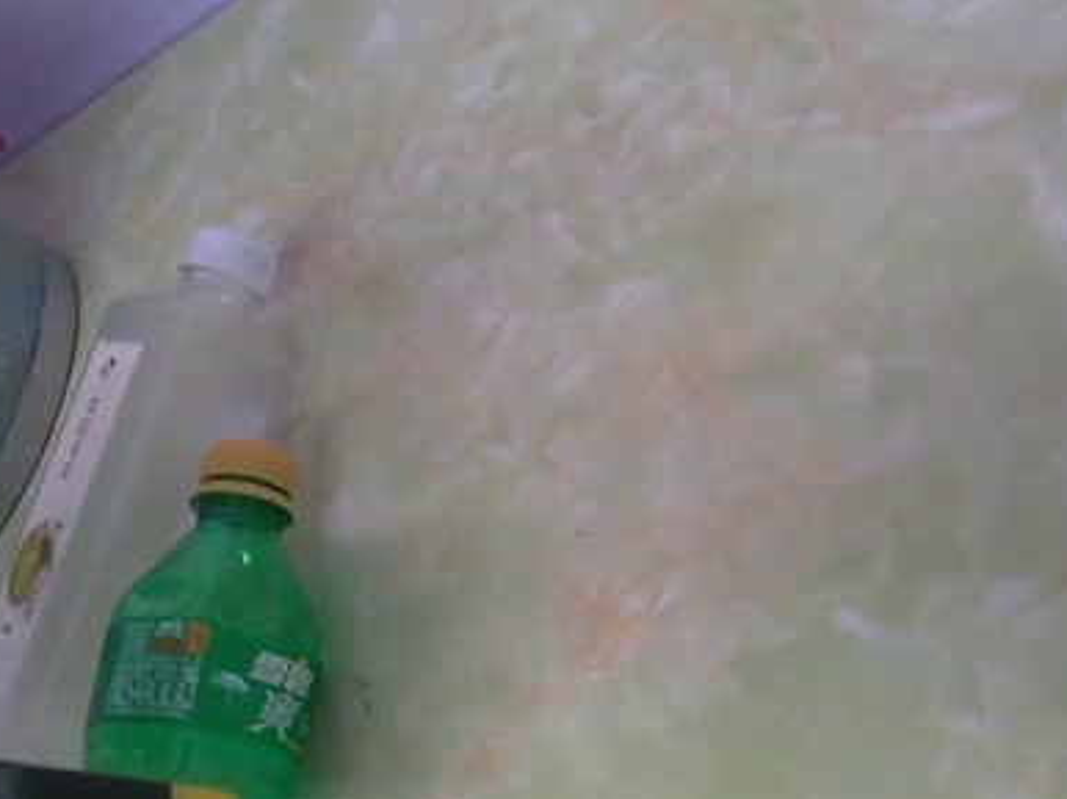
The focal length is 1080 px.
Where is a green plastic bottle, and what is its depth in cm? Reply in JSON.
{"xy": [208, 675], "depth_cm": 29.4}
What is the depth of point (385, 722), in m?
0.317
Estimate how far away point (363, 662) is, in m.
0.329
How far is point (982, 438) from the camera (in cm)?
23.5
